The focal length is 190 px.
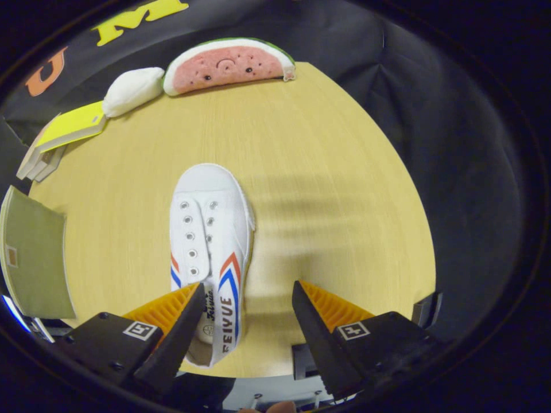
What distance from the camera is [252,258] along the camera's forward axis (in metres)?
0.181

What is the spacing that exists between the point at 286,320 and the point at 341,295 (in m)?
0.064

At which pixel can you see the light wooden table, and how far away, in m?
(337, 172), 0.219 m

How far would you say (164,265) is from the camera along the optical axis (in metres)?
0.173

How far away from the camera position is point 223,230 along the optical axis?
15.4cm

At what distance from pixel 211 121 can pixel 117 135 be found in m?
0.260

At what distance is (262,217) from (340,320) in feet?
0.466

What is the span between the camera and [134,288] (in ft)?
0.519

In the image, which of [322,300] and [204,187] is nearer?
[322,300]

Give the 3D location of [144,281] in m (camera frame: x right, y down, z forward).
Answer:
(-0.155, 0.105, 0.164)

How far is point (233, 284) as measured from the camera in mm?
137

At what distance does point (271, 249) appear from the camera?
0.607 feet

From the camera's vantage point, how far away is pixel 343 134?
0.804 feet

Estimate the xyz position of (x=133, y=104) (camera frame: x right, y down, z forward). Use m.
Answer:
(-0.320, -0.287, 0.266)

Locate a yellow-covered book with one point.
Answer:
(70, 125)

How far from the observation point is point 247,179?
0.701 ft

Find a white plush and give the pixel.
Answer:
(132, 90)

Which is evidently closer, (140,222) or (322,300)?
(322,300)

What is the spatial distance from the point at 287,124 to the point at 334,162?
97 mm

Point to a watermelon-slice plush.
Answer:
[228, 65]

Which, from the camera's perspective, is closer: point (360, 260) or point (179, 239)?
point (179, 239)
